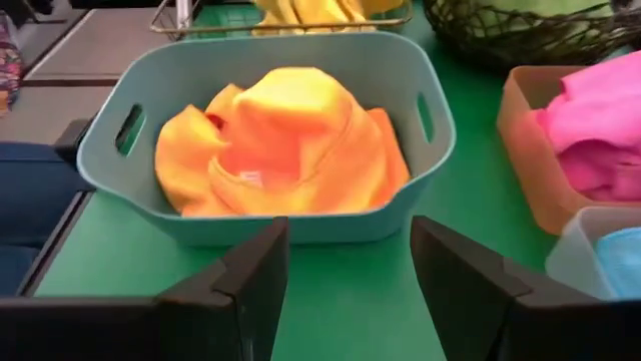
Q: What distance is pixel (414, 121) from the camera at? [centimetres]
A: 32.5
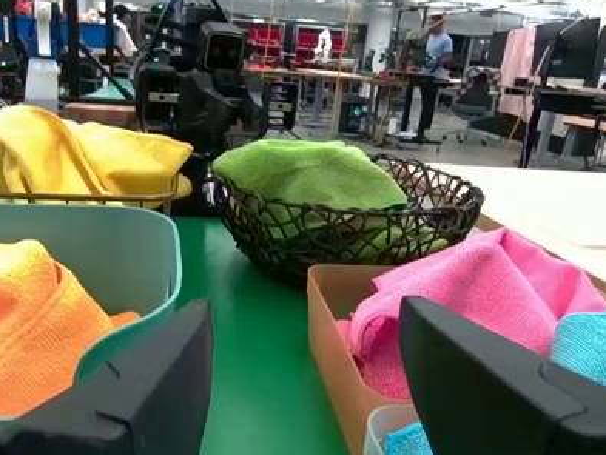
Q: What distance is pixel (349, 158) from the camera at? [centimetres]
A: 49.0
